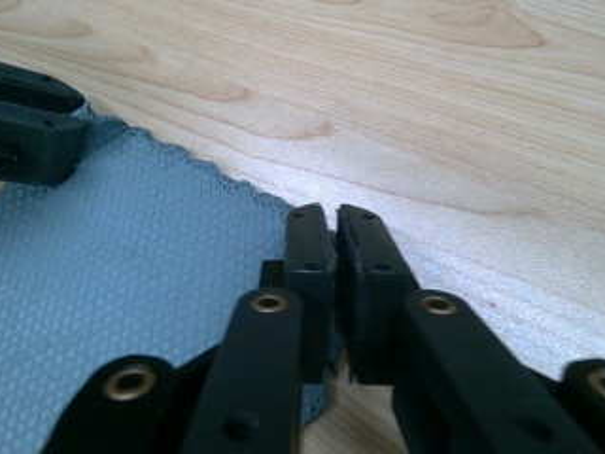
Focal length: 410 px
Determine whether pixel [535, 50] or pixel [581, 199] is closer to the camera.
Pixel [581, 199] is nearer the lens.
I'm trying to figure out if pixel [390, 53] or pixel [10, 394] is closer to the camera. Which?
pixel [10, 394]
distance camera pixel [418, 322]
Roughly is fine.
Maybe 6 cm.
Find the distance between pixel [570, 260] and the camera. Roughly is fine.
That's 11 cm.
